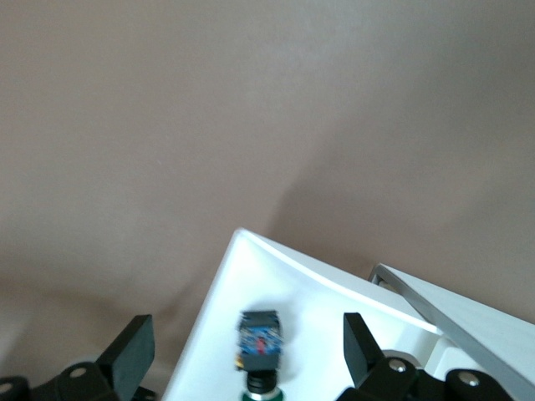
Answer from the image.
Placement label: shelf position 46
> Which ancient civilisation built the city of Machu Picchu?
The Inca civilisation
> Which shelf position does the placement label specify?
The placement label specifies shelf position 46.
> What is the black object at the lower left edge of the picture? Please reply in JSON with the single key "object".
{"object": "gripper finger"}
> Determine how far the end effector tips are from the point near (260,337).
0.132 m.
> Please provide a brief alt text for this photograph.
Two black gripper fingers flank a small object with a colourful label in front of a white container and a plain beige-grey surface.
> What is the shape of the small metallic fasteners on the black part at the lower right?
Round
